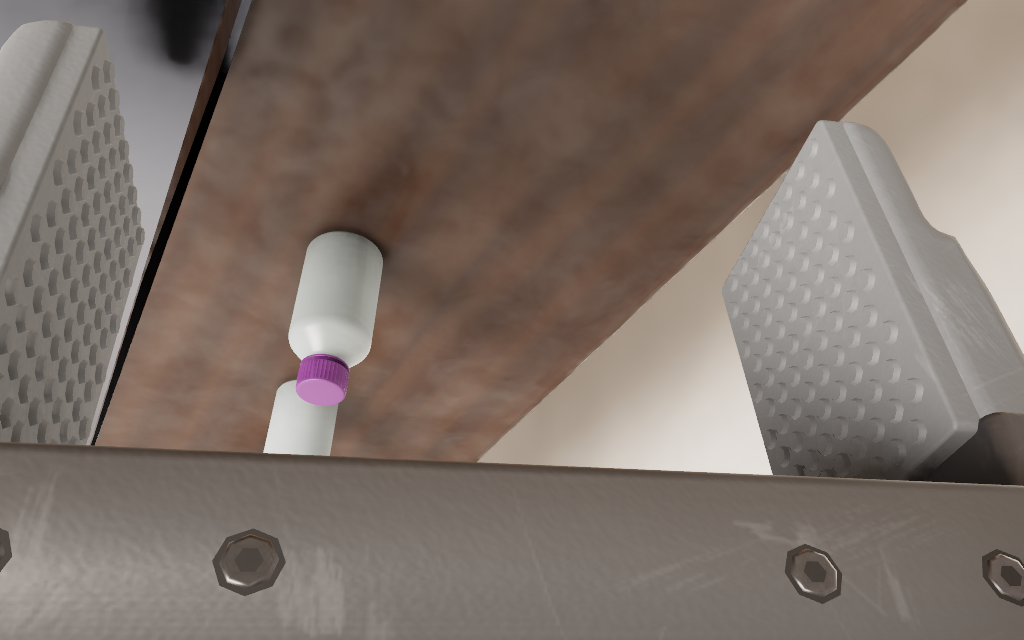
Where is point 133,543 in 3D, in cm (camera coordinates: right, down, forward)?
(-2.6, 1.5, 6.0)

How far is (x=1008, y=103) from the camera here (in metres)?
0.88

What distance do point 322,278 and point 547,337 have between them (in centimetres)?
17.8

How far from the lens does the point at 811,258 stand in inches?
4.85

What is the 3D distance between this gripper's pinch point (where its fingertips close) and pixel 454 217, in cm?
39.8

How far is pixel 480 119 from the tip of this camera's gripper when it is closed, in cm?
34.7

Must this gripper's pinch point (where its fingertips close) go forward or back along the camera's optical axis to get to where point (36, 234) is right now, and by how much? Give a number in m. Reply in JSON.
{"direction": "back", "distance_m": 0.042}

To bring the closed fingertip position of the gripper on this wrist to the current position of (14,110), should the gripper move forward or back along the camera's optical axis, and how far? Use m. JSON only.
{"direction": "back", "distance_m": 0.036}

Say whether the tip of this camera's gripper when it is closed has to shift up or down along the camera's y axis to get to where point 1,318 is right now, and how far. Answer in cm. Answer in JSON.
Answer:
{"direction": "down", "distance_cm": 2.1}

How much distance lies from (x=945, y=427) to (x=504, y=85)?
0.38m

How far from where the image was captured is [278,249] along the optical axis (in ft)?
1.81

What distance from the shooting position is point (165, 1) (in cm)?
12.3

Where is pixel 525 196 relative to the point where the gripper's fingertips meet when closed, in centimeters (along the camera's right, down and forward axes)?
(1.5, -5.2, 38.0)

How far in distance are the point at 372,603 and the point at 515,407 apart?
0.63 meters

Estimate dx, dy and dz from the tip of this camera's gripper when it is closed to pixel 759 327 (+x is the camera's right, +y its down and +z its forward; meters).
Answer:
(0.046, 0.022, 0.007)

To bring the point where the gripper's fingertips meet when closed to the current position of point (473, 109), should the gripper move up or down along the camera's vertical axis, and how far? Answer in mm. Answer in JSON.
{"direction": "up", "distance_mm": 91}

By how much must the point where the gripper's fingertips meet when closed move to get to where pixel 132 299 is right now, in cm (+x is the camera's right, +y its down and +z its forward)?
(-7.0, 1.7, 4.7)

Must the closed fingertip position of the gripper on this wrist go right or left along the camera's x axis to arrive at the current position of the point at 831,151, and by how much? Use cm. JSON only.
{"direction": "right", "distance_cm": 5.1}

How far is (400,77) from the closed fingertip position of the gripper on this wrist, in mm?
336

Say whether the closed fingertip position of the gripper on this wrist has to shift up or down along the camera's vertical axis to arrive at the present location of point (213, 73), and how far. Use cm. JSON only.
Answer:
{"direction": "up", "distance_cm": 7.8}
